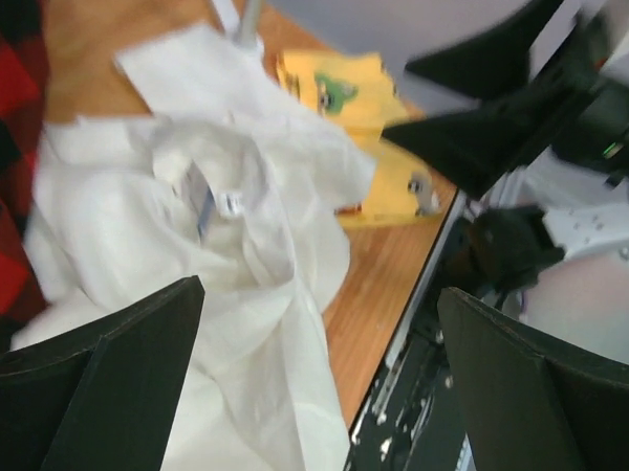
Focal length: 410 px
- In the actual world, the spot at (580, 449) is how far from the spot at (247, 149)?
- 0.365m.
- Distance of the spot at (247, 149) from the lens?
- 0.395m.
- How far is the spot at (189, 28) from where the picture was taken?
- 0.542m.
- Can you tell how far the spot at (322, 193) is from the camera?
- 0.453m.
